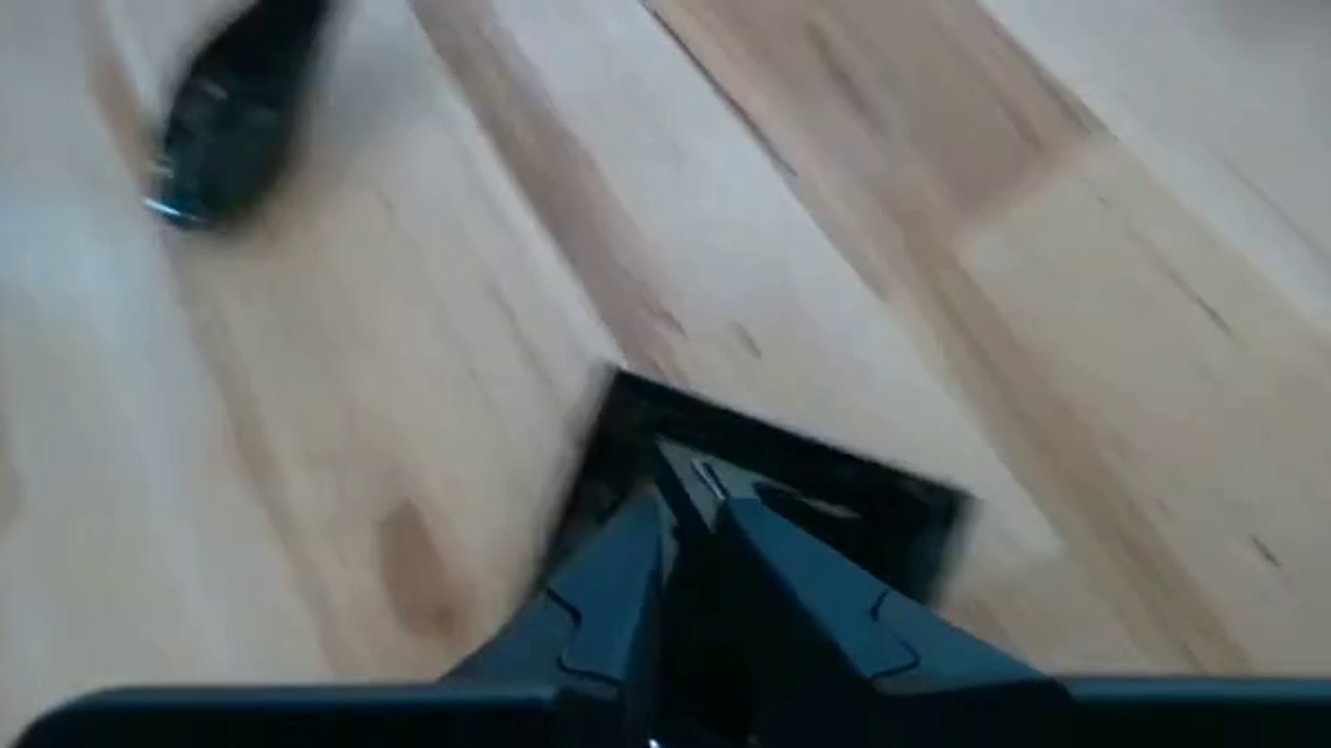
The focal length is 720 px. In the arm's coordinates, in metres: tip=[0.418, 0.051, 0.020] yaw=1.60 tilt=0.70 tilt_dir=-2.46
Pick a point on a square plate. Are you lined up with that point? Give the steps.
Square plate: pixel (797, 495)
Where the gripper would land, going straight down: (712, 528)
Gap right in the picture ≈ 0.011 m
Gap up in the picture ≈ 0.006 m
Picture right, in the arm's axes = (cos(yaw), sin(yaw)) = (cos(1.60), sin(1.60)) = (-0.029, 1.000)
Picture up, in the arm's axes = (-sin(yaw), cos(yaw)) = (-1.000, -0.029)
Move = gap right × picture right + gap up × picture up = 0.011 × (-0.029, 1.000) + 0.006 × (-1.000, -0.029) = (-0.006, 0.011) m
Target = tip + move = (0.418, 0.051) + (-0.006, 0.011) = (0.412, 0.062) m
Distance to move = √((-0.006)² + 0.011²) = 0.013 m
Lined up (within 0.02 m)? 0.013 < 0.02, so yes
